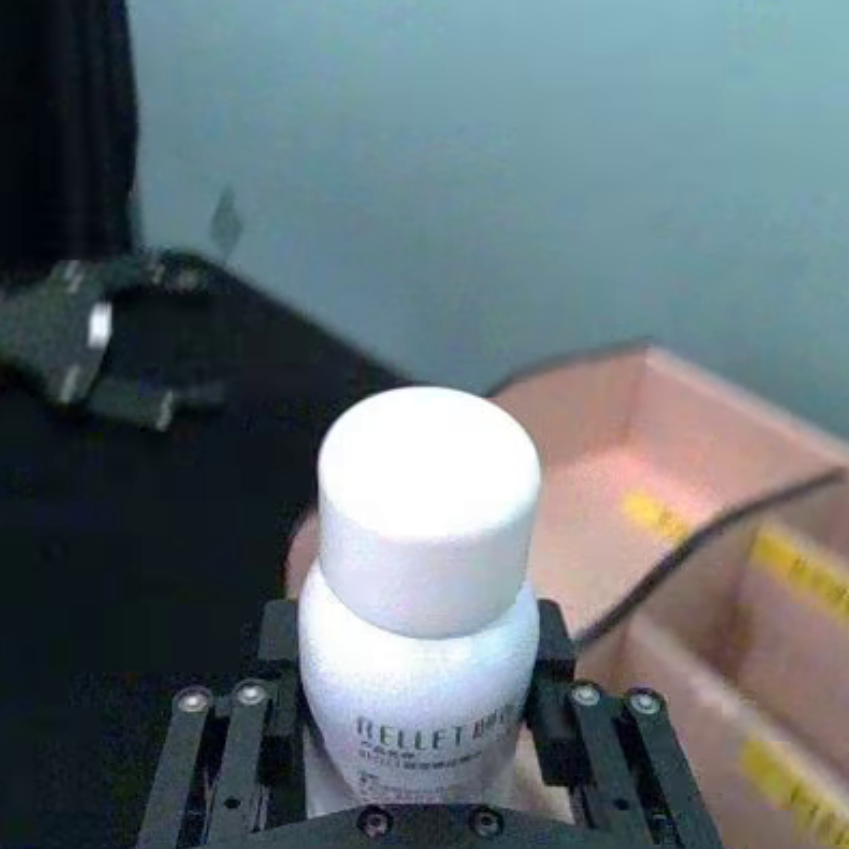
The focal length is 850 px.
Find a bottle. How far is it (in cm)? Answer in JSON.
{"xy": [418, 622], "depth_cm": 12.2}
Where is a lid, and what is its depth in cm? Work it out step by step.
Location: (428, 471)
Edge pixels: (428, 387), (428, 637)
Apparent size = 637 − 387 = 250 px
True size ≈ 3.8 cm
Distance = focal length × true size / apparent size = 850 × 3.8 / 250 = 12.9 cm
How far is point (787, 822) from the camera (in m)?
0.230
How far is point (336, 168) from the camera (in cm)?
68.9
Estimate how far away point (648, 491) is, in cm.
38.7
